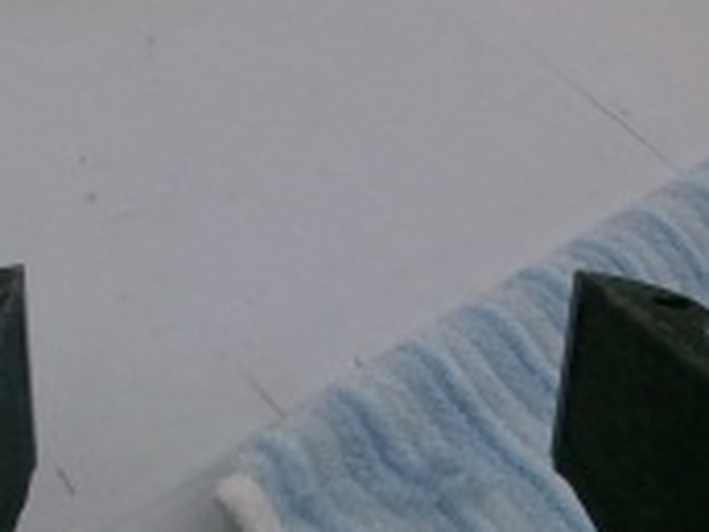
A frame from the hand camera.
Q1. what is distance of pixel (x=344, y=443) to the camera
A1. Around 0.174 metres.

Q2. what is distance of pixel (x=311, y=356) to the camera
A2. Around 0.187 metres.

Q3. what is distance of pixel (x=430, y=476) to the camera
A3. Around 0.176 metres.

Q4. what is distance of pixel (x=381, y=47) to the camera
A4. Around 0.266 metres.

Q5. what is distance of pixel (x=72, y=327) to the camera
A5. Around 0.175 metres.

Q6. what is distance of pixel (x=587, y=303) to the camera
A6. Around 0.115 metres.

